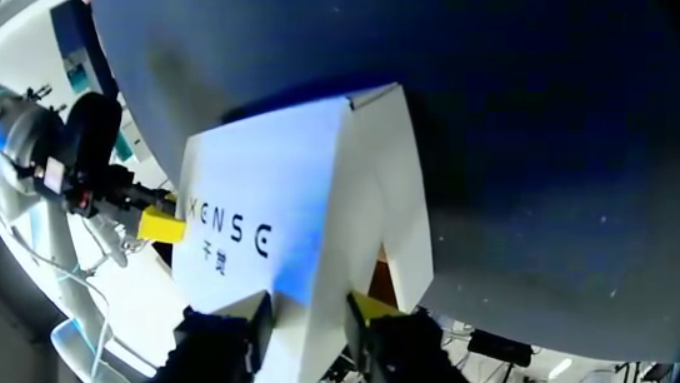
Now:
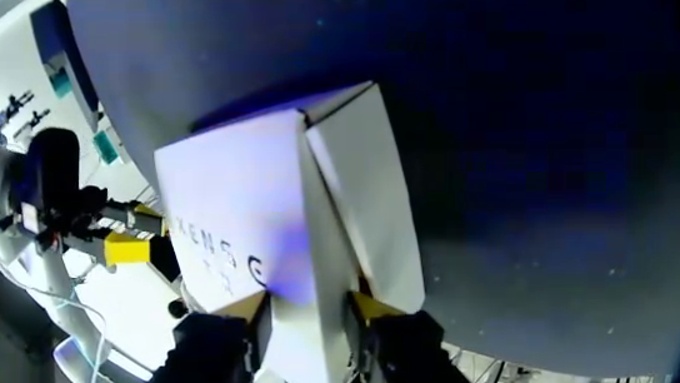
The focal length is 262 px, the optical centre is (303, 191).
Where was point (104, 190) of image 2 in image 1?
[131, 173]
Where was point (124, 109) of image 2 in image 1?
[150, 100]
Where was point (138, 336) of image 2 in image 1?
[145, 331]
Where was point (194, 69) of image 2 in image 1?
[230, 57]
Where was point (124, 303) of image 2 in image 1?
[133, 298]
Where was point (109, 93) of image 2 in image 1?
[133, 84]
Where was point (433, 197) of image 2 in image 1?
[438, 163]
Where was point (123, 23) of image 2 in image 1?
[157, 16]
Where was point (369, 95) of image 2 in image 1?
moved
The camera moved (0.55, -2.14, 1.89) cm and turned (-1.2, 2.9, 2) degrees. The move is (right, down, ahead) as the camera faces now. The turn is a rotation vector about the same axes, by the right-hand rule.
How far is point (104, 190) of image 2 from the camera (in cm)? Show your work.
In image 1: (131, 173)
Lens distortion: too large to triangulate
Estimated depth ≈ 23.9 cm
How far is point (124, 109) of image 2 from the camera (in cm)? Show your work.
In image 1: (150, 100)
Lens distortion: too large to triangulate
Estimated depth ≈ 36.2 cm
